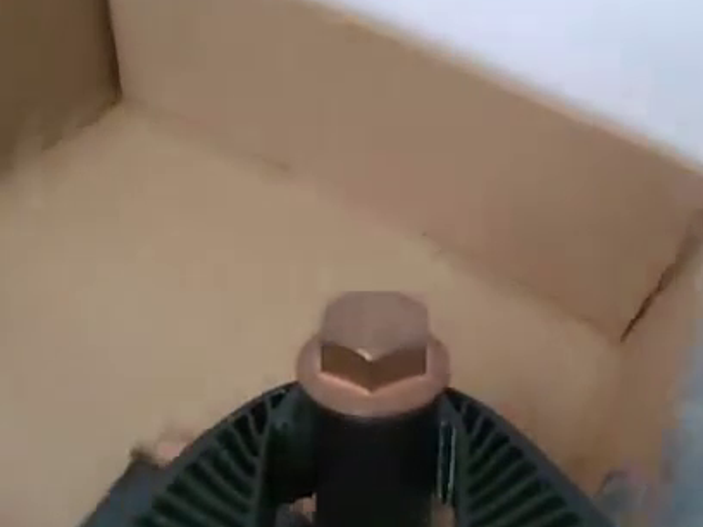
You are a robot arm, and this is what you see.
Which one is less deep in the scene, point x=269, y=161 or point x=112, y=378? Reply in plain English. From the camera's viewpoint, the closer of point x=269, y=161 and point x=112, y=378 is point x=112, y=378.
Estimate how far point x=74, y=83 lies from point x=112, y=378 in the physical scene. Reply in plain English. The 3D distance between point x=112, y=378 and point x=74, y=83 comes to 10 cm.
If I drew a straight line from point x=269, y=161 to the cardboard box at x=417, y=161, how long would it be? Reply in plain English. The estimated distance from the cardboard box at x=417, y=161 to point x=269, y=161 is 5 cm.
What is the depth value of the cardboard box at x=417, y=161? Reply in plain English. The cardboard box at x=417, y=161 appears at a camera distance of 22 cm.
please estimate depth for point x=629, y=73
Reply in plain English. In this image, the depth of point x=629, y=73 is roughly 22 cm.
What's the camera depth reading for point x=74, y=83? Reply in plain English. From where the picture was taken, point x=74, y=83 is about 25 cm away.
What depth does the camera see point x=250, y=300 at? Reply in plain English. Along the camera's viewing axis, point x=250, y=300 is 22 cm out.
From this vantage point, how far off is point x=192, y=255? Reply in plain English. The camera sees point x=192, y=255 at a depth of 23 cm.
